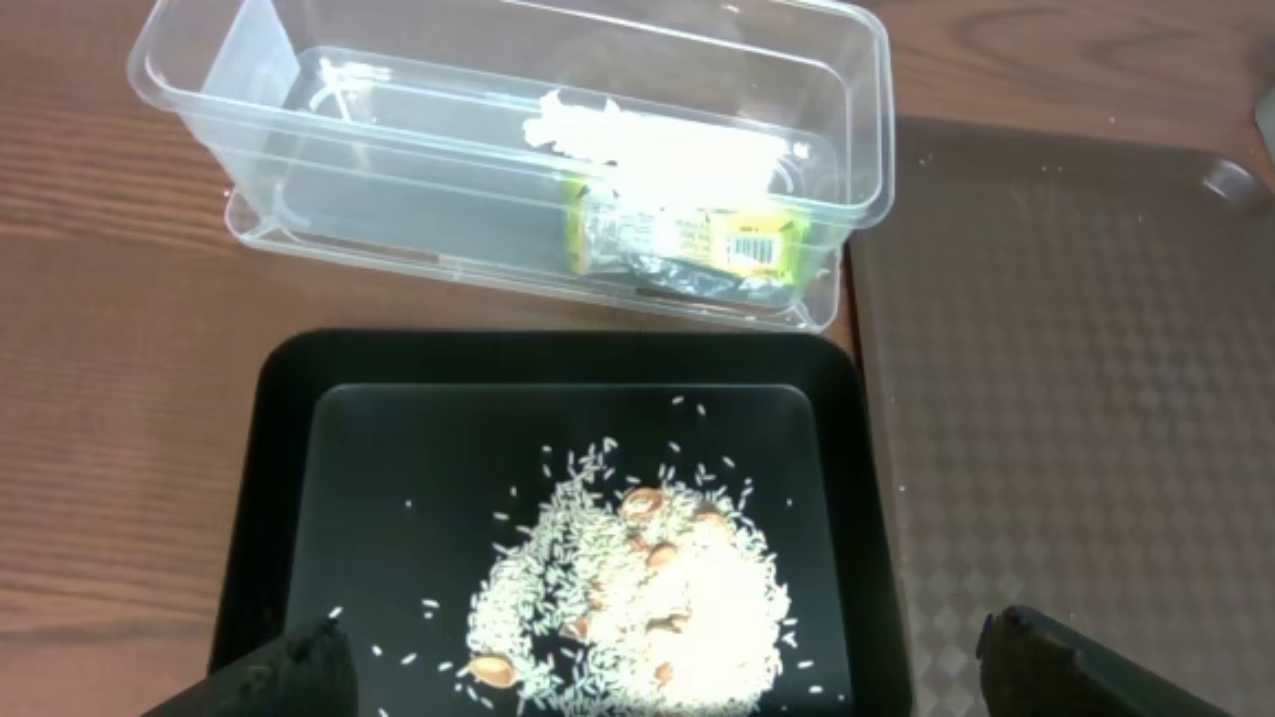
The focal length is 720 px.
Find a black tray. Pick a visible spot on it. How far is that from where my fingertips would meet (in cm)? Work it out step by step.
Where the fingertips would meet: at (655, 650), depth ≈ 9.5 cm
Black tray: at (405, 421), depth ≈ 34.5 cm
Forward = object depth - fingertip depth = 34.5 - 9.5 = 25.0 cm
Right of the fingertips ≈ -12.3 cm
Down from the fingertips ≈ -2.2 cm
Total distance = √(forward² + right² + down²) = √(25.0² + (-12.3)² + (-2.2)²) = 27.9 cm
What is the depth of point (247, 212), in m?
0.374
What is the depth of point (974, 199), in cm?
44.6
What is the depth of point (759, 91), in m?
0.405
